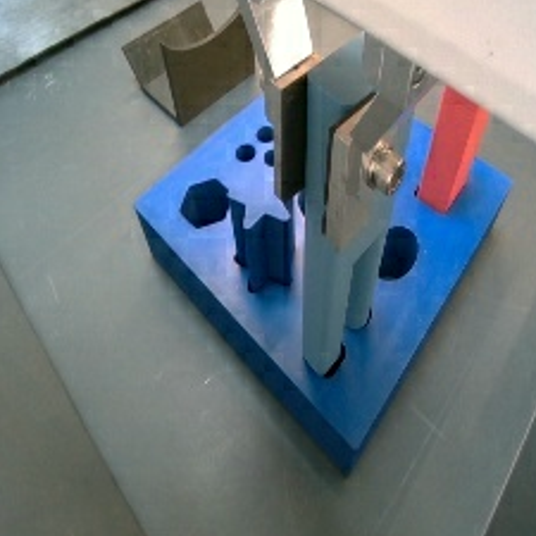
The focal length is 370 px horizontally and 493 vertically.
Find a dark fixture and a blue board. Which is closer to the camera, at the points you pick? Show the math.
Dark fixture: pixel (203, 67), depth ≈ 42.0 cm
Blue board: pixel (225, 294), depth ≈ 26.6 cm
Depths: 26.6 < 42.0
Answer: blue board
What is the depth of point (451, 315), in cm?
31.4
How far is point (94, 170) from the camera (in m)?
0.401
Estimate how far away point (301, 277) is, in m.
0.271
